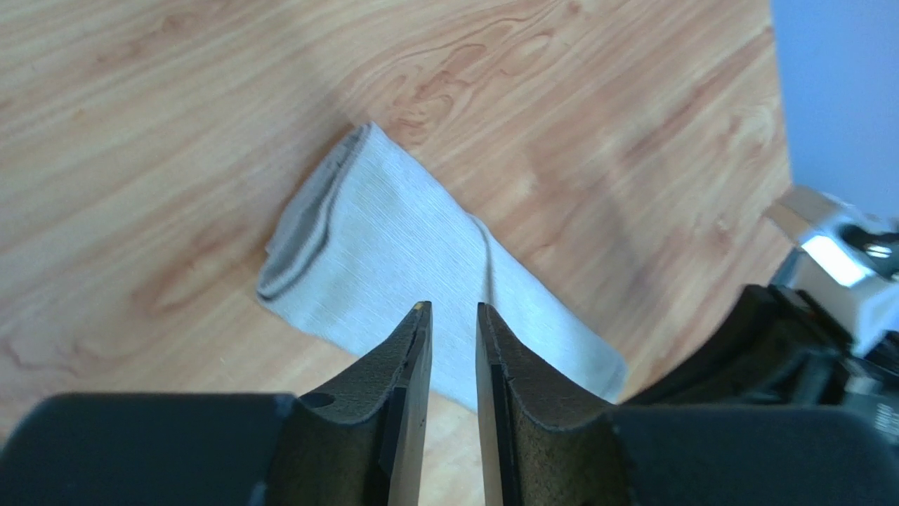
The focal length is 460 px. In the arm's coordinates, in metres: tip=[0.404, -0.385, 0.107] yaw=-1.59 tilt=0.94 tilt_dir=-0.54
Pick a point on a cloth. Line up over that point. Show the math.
Cloth: pixel (376, 248)
Going straight down, the gripper lands at: (363, 284)
Gap right in the image: about 0.006 m
Gap up in the image: about 0.016 m
Image right, in the arm's axes = (cos(yaw), sin(yaw)) = (cos(-1.59), sin(-1.59)) = (-0.019, -1.000)
Image up, in the arm's axes = (-sin(yaw), cos(yaw)) = (1.000, -0.019)
Move = gap right * image right + gap up * image up = 0.006 * (-0.019, -1.000) + 0.016 * (1.000, -0.019) = (0.016, -0.006) m
Target = tip + move = (0.404, -0.385) + (0.016, -0.006) = (0.420, -0.391) m
Length of the move = sqrt(0.016^2 + (-0.006)^2) = 0.017 m
Lined up before moving (within 0.02 m)? 0.017 < 0.02, so yes
